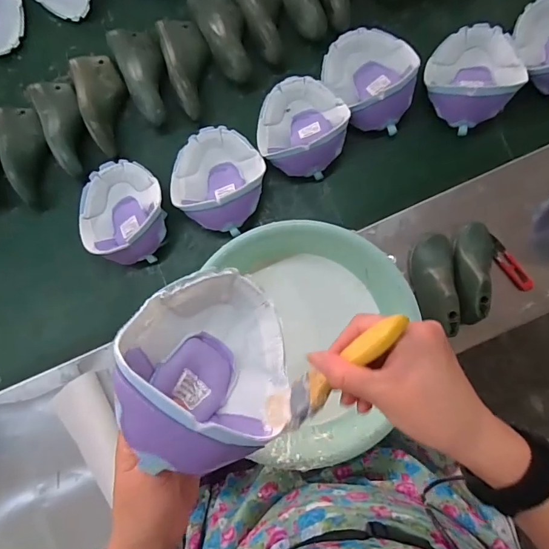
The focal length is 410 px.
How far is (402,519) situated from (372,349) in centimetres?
21.2

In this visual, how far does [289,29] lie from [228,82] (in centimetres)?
14.0

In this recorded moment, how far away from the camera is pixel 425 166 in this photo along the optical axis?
0.69 meters

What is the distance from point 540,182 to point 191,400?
0.66 metres

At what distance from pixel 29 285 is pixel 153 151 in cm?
30.4

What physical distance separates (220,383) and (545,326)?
1.32 metres

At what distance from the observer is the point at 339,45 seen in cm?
68.7

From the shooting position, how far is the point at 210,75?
2.293ft

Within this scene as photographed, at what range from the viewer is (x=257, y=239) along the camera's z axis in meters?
0.55

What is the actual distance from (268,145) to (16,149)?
394mm

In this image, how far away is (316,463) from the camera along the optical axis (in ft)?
1.64

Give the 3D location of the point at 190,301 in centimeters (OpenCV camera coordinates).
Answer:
(-7.2, 2.3, 34.9)

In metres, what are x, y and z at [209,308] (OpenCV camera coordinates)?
(-0.058, 0.031, 0.365)

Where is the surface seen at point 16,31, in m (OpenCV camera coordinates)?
(-0.434, -0.407, 0.705)

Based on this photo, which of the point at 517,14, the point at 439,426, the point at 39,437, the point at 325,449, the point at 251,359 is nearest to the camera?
the point at 439,426

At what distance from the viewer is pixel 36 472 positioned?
61.6cm

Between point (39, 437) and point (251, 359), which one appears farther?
point (39, 437)

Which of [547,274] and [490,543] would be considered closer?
[490,543]

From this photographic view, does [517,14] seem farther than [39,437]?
Yes

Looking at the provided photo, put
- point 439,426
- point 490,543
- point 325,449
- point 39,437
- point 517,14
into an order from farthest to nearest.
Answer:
point 517,14, point 39,437, point 325,449, point 490,543, point 439,426

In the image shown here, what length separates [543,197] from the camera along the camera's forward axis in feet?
2.20

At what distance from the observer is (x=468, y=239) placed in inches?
24.69

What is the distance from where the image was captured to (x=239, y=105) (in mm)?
707
